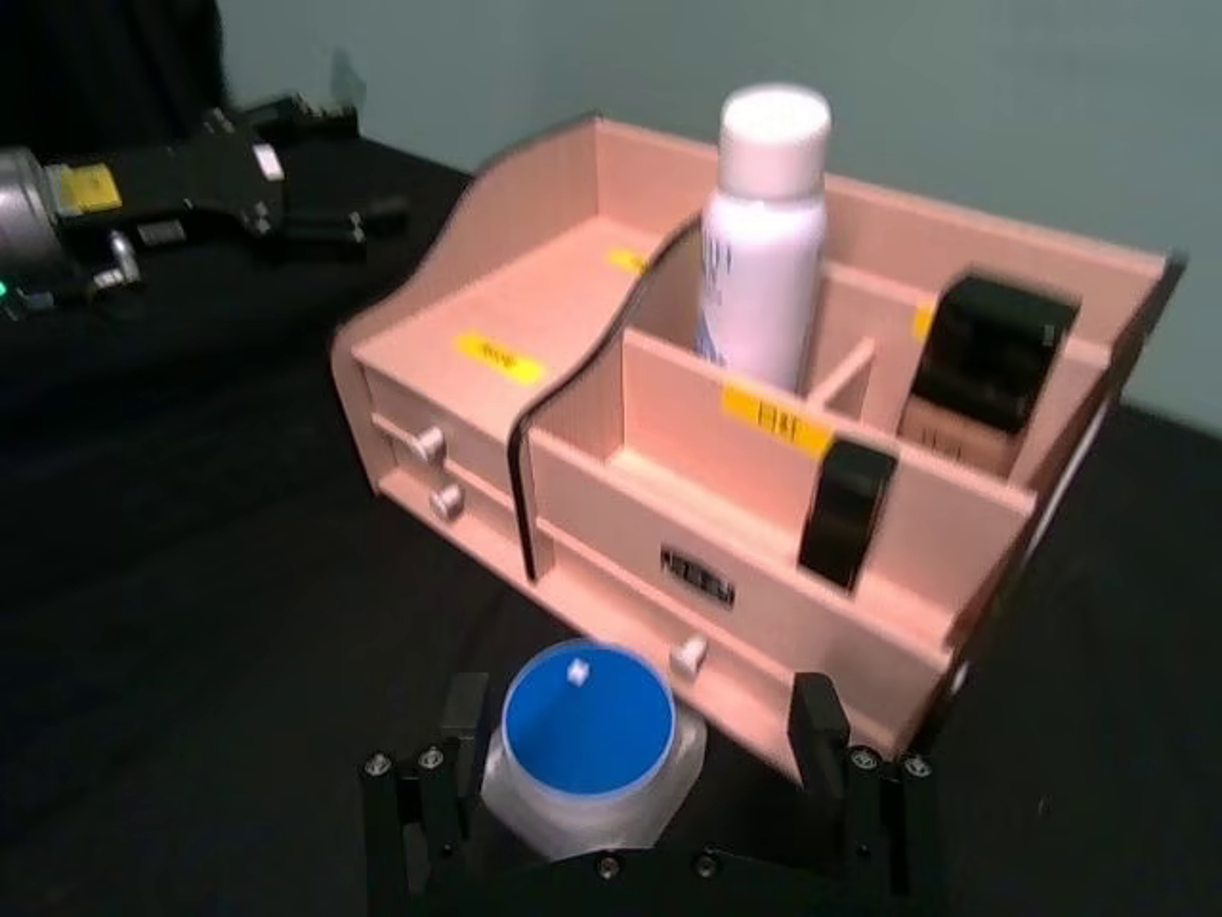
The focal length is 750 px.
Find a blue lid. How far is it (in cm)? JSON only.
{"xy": [592, 734], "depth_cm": 22.8}
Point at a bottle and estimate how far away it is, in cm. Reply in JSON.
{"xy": [766, 214], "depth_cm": 24.6}
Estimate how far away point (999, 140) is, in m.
0.41
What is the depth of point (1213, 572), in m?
0.33
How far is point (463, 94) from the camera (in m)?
0.67
